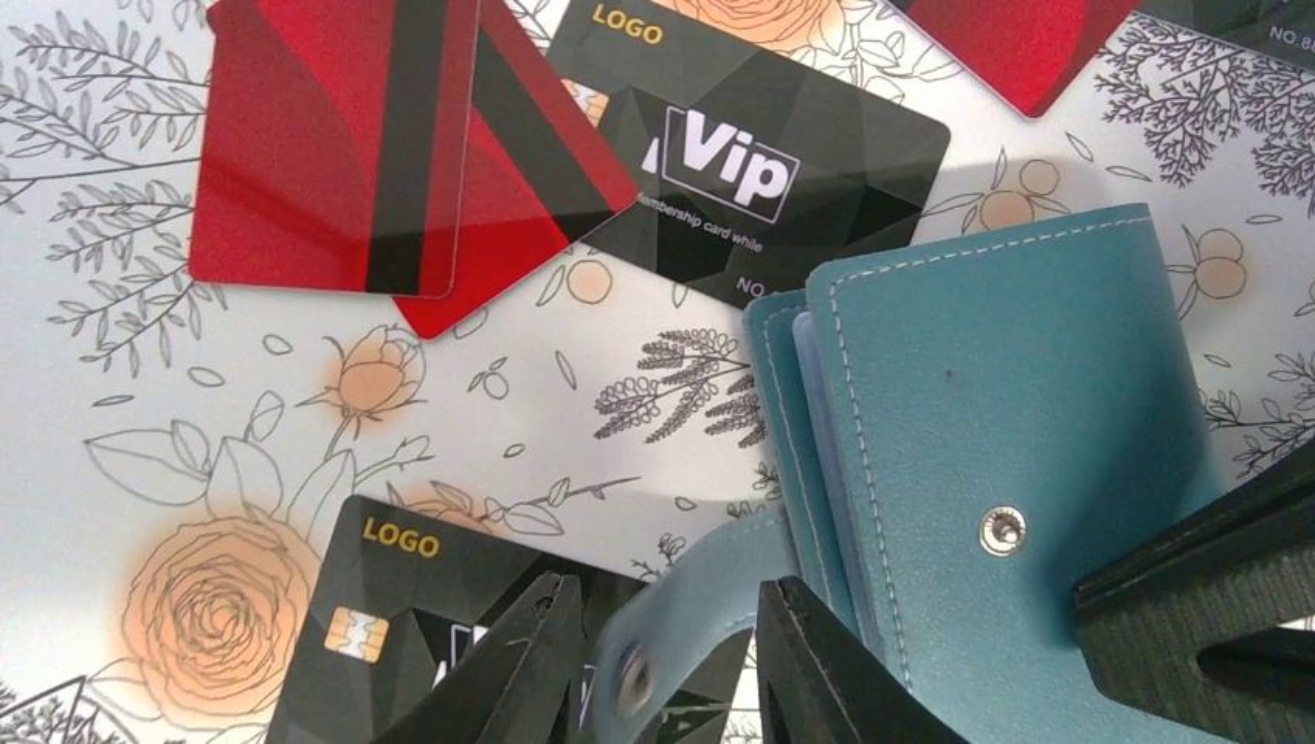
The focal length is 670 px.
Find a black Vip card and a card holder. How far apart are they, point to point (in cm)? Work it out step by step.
Black Vip card: pixel (782, 166), depth ≈ 14.0 cm
Card holder: pixel (974, 360), depth ≈ 11.6 cm
Gap across the image ≈ 5.0 cm
Depth gap = 14.0 − 11.6 = 2.4 cm
Total distance = √(gap across the image² + depth gap²) = √(5.0² + 2.4²) = 5.5 cm
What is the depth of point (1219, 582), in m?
0.095
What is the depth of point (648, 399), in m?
0.136
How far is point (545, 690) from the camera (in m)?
0.075
